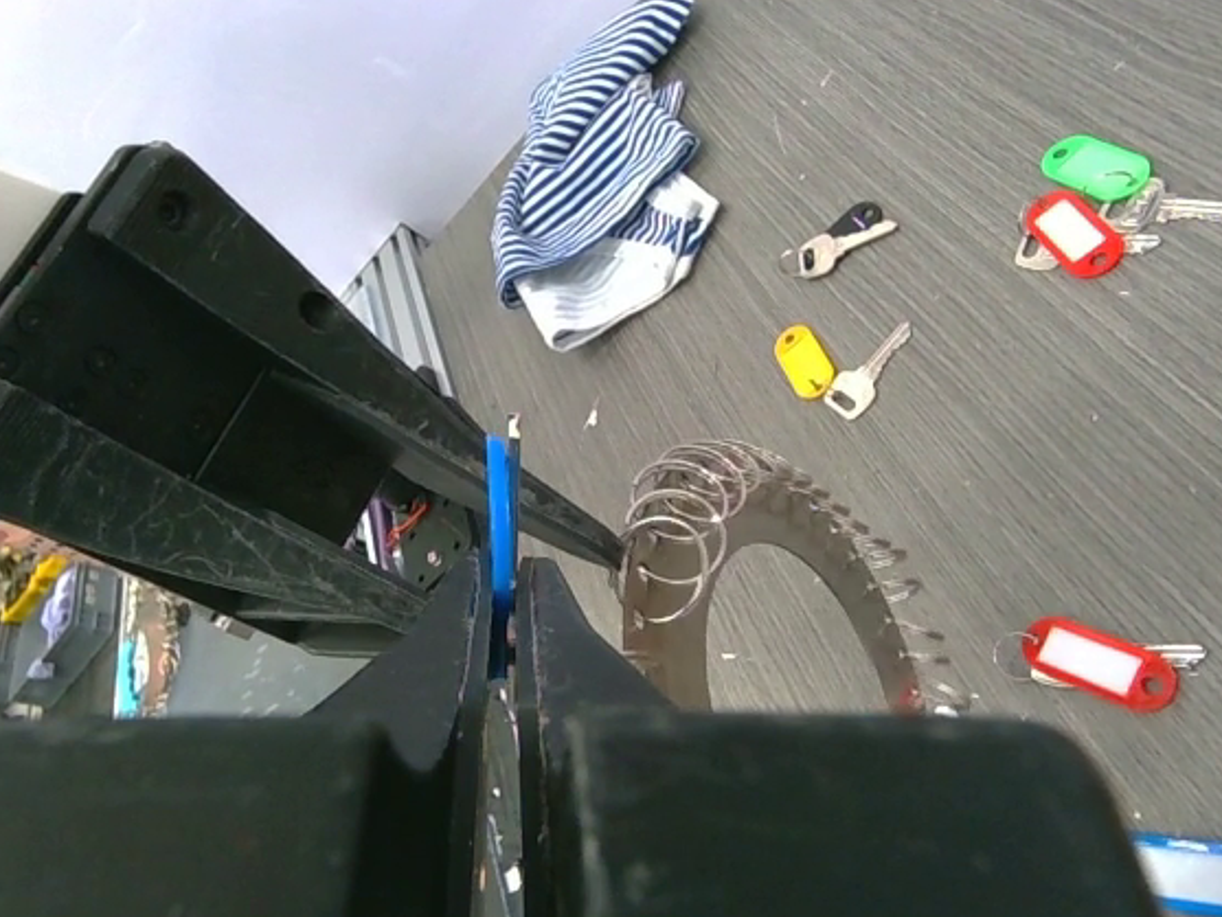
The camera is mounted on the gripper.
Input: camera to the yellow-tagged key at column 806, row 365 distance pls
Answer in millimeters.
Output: roughly 443mm
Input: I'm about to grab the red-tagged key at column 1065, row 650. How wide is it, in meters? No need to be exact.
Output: roughly 0.02m
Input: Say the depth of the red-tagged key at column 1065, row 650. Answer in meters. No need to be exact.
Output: roughly 0.31m
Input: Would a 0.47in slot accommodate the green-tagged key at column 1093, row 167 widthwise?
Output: nope
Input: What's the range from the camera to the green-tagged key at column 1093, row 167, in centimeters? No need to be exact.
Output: roughly 37cm
